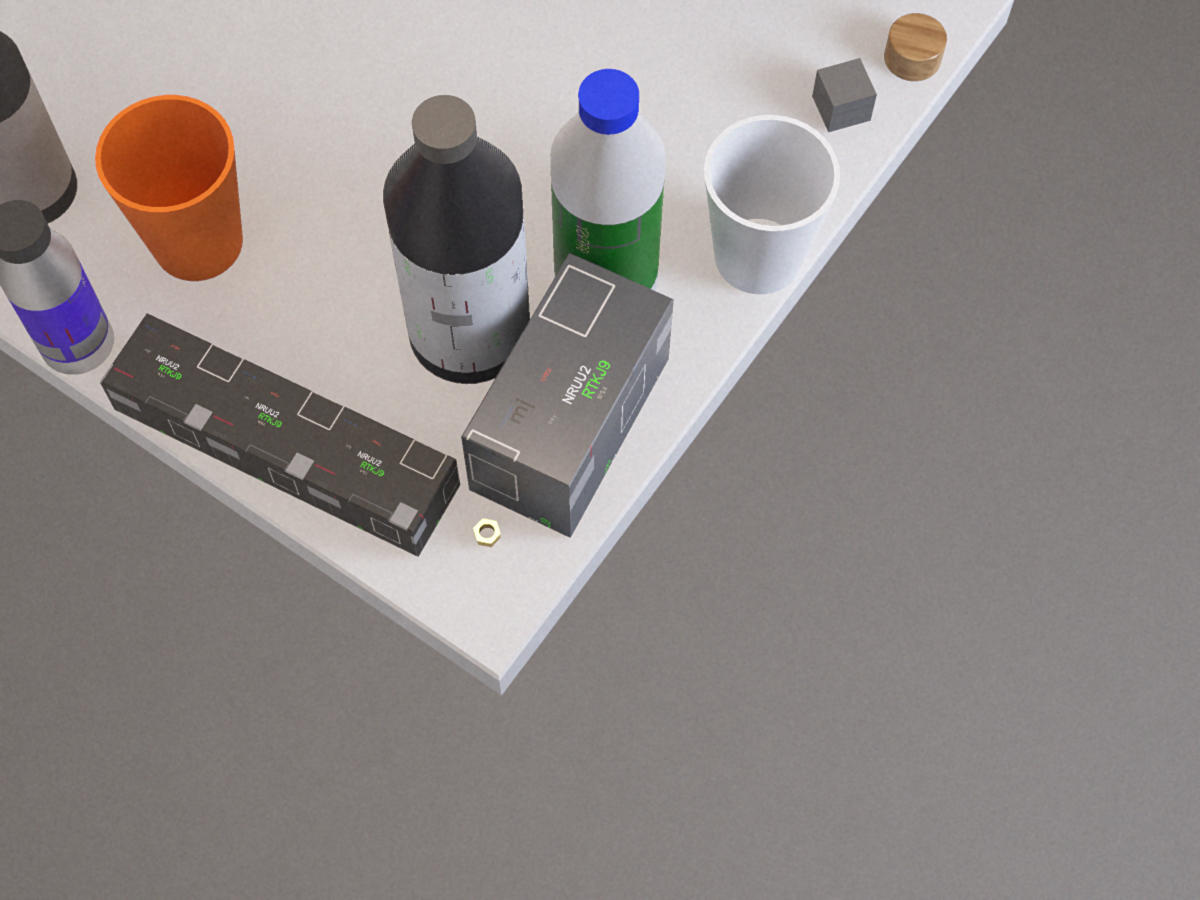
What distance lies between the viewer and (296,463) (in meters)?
1.003

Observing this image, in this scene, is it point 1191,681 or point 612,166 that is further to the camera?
point 1191,681

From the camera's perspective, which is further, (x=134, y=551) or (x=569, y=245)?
(x=134, y=551)

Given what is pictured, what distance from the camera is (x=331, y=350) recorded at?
3.515 ft

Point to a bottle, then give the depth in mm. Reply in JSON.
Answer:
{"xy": [609, 181], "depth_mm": 953}

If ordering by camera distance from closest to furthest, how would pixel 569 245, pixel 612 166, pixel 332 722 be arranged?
pixel 612 166
pixel 569 245
pixel 332 722

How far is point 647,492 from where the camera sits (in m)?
1.052

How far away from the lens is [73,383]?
106.2cm

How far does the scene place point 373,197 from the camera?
1.113m

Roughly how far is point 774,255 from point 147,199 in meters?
0.357

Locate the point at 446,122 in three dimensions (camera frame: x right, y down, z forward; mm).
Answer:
(-72, -153, 886)

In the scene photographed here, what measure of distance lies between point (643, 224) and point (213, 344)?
24.4 centimetres

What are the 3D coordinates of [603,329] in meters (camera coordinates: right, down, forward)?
(0.002, -0.063, 0.996)

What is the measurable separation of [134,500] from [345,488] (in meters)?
0.908

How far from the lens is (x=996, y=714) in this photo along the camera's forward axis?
5.782ft

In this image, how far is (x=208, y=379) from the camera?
1.023 meters

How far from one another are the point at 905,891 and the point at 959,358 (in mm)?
542

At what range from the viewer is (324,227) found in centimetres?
110.4
